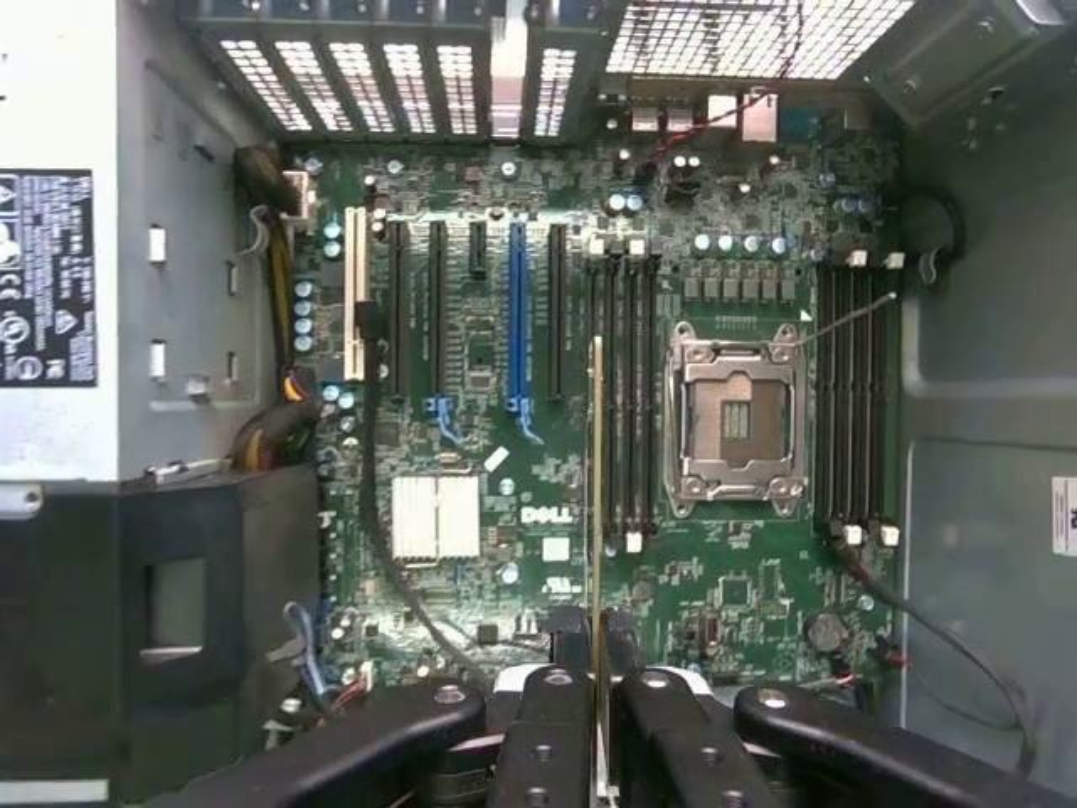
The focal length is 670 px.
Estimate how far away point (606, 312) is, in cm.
34.6
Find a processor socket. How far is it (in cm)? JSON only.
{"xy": [734, 394], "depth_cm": 35.1}
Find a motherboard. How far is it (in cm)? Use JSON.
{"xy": [685, 276], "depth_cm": 35.1}
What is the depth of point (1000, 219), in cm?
29.2
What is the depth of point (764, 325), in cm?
35.4
